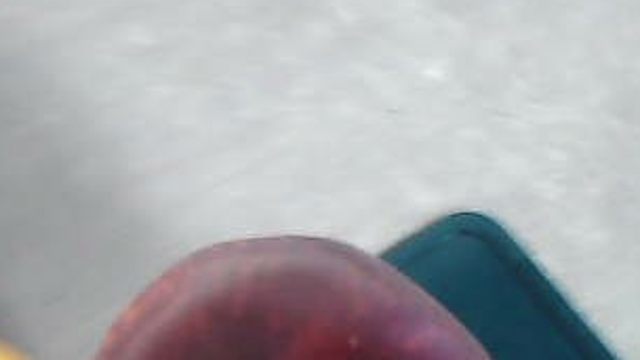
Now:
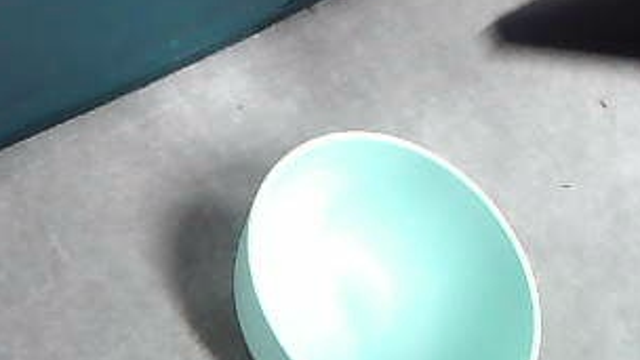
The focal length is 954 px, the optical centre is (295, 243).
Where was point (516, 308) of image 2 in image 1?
out of view
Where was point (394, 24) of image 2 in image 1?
out of view
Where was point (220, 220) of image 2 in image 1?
out of view
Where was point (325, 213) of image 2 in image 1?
out of view
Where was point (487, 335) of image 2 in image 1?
out of view
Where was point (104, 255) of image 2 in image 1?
out of view
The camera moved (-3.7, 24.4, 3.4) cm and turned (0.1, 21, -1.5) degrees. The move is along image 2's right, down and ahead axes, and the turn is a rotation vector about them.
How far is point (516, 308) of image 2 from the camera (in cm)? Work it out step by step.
Match in image 1: out of view, so can't triangulate
Depth ≈ 36.7 cm
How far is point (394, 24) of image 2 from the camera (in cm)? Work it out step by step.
Match in image 1: out of view, so can't triangulate
Depth ≈ 48.8 cm
